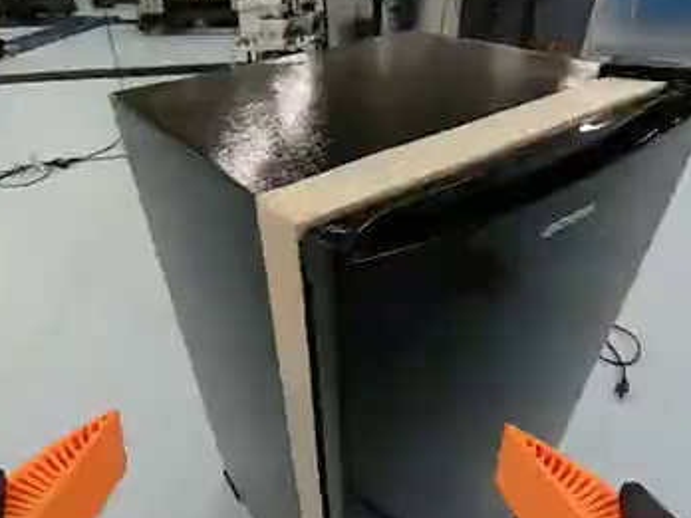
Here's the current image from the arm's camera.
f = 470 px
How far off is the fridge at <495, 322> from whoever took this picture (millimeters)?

Maybe 413 mm.

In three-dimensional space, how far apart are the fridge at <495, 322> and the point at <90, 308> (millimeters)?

Approximately 1443 mm.

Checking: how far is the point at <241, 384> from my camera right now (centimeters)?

53.3 cm from the camera.

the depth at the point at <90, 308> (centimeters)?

I'd estimate 148.5 cm.

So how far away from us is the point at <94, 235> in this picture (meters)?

Somewhere near 1.906 m.

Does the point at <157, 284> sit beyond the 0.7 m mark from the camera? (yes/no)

yes

